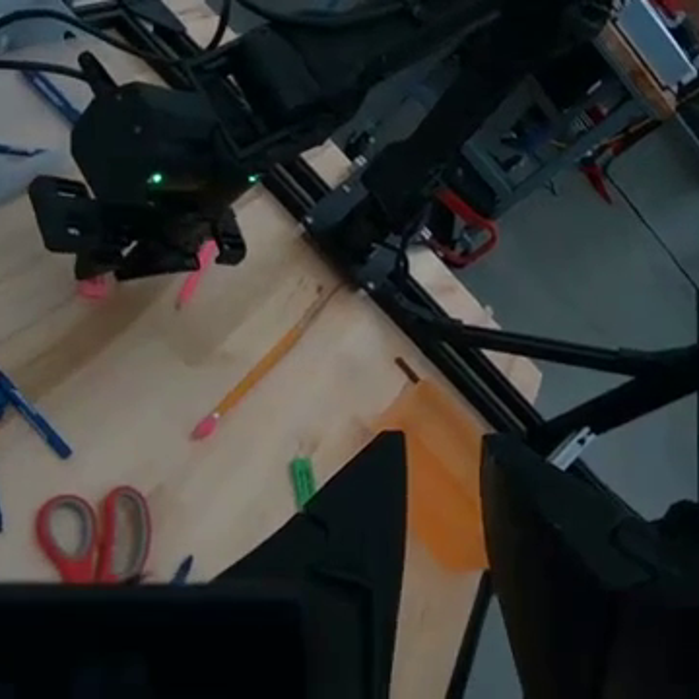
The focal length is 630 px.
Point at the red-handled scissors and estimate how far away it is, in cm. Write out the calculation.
Pixel: (107, 556)
Endpoints: (41, 545), (150, 529)
Size in the image = sqrt((150 - 41)**2 + (545 - 529)**2) = 110 px
Physical size ~ 7.5 cm
Depth = focal length * physical size / size in the image = 630 * 7.5 / 110 = 43.0 cm
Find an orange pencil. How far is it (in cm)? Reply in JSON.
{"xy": [206, 426], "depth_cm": 55.7}
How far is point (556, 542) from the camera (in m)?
0.070
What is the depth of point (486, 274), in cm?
291.0
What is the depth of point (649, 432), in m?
3.319
